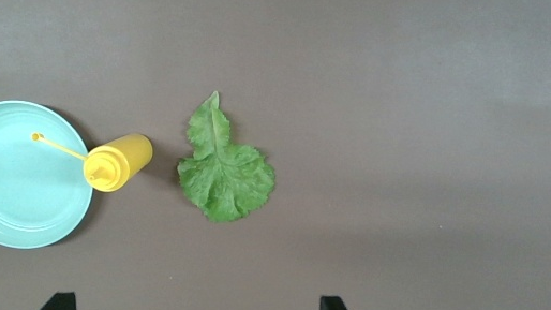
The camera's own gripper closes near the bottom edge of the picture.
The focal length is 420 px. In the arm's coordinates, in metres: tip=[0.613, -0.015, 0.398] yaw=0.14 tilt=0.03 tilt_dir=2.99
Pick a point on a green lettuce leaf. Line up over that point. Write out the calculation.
Green lettuce leaf: pixel (224, 172)
Where the gripper would land: (226, 167)
Gap right in the image ≈ -0.003 m
Gap up in the image ≈ -0.006 m
Image right, in the arm's axes = (cos(yaw), sin(yaw)) = (cos(0.14), sin(0.14)) = (0.990, 0.140)
Image up, in the arm's axes = (-sin(yaw), cos(yaw)) = (-0.140, 0.990)
Move = gap right * image right + gap up * image up = -0.003 * (0.990, 0.140) + (-0.006) * (-0.140, 0.990) = (-0.002, -0.006) m
Target = tip + move = (0.613, -0.015) + (-0.002, -0.006) = (0.611, -0.021) m
Length of the move = sqrt((-0.002)^2 + (-0.006)^2) = 0.006 m
Lined up to begin with (within 0.02 m)? 0.006 < 0.02, so yes
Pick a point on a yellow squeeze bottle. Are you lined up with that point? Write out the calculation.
Yellow squeeze bottle: pixel (120, 162)
Where the gripper would land: (226, 167)
Gap right in the image ≈ -0.102 m
Gap up in the image ≈ 0.026 m
Image right, in the arm's axes = (cos(yaw), sin(yaw)) = (cos(0.14), sin(0.14)) = (0.990, 0.140)
Image up, in the arm's axes = (-sin(yaw), cos(yaw)) = (-0.140, 0.990)
Move = gap right * image right + gap up * image up = -0.102 * (0.990, 0.140) + 0.026 * (-0.140, 0.990) = (-0.105, 0.011) m
Target = tip + move = (0.613, -0.015) + (-0.105, 0.011) = (0.508, -0.004) m
Length of the move = sqrt((-0.105)^2 + 0.011^2) = 0.106 m
Lined up (within 0.02 m)? 0.106 >= 0.02, so no
